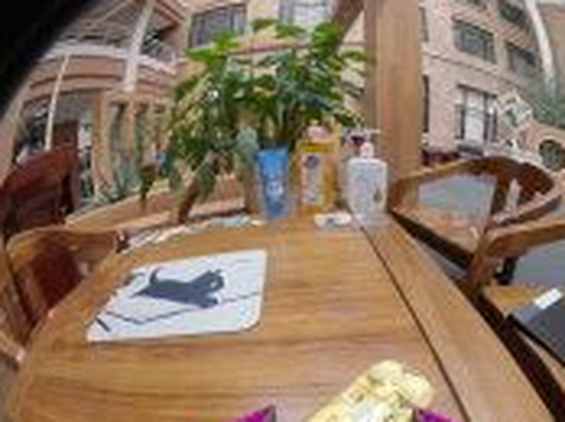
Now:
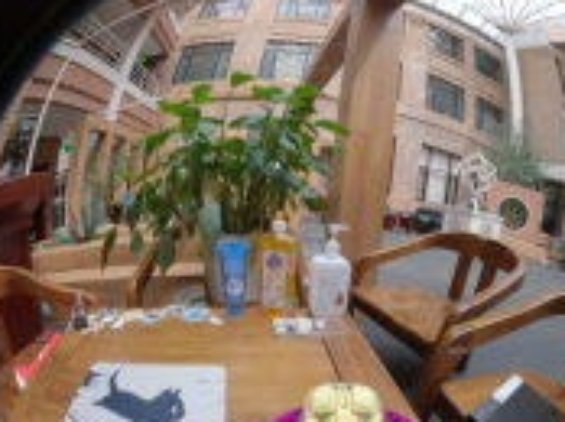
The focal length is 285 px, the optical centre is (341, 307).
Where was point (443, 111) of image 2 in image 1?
[473, 53]
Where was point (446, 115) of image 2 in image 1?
[477, 56]
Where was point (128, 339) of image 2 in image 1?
[170, 246]
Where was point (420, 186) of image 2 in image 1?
[458, 125]
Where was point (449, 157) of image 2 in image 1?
[484, 96]
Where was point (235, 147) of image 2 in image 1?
[265, 83]
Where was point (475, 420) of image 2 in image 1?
[516, 320]
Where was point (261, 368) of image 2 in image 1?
[301, 249]
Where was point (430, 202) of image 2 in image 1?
[469, 140]
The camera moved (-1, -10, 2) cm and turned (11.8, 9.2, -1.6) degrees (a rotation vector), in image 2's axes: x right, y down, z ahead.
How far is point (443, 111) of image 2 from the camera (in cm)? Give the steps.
Same point in image 1: (473, 53)
Lens distortion: too large to triangulate
Estimated depth: about 602.6 cm
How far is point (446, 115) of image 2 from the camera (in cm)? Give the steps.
Same point in image 1: (477, 56)
Lens distortion: too large to triangulate
Estimated depth: about 608.9 cm
